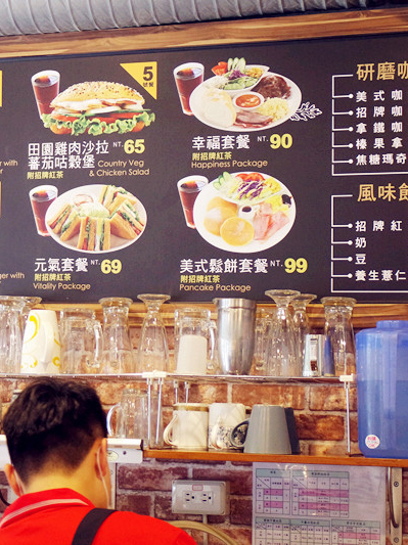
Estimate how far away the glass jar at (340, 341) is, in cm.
251.9
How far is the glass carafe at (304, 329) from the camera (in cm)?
259.4
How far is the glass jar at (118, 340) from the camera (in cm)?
266.3
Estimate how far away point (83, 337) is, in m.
2.612
